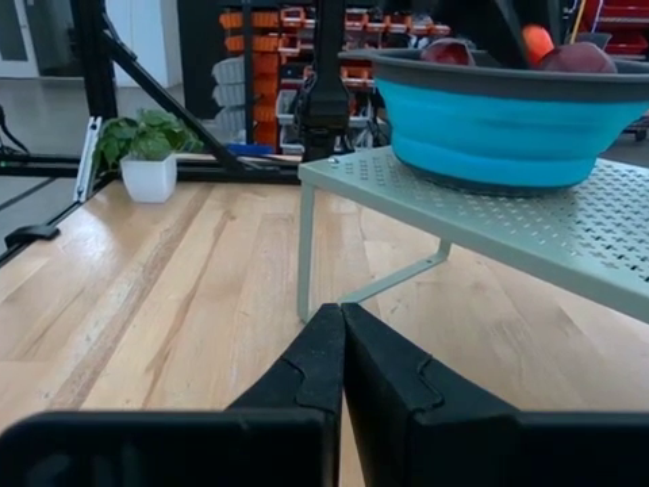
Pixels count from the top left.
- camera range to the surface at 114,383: 0.33 m
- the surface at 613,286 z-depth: 0.20 m
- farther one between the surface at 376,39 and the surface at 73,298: the surface at 376,39
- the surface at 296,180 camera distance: 0.76 m
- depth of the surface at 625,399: 0.35 m
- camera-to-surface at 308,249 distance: 0.37 m
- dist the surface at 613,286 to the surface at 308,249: 0.22 m
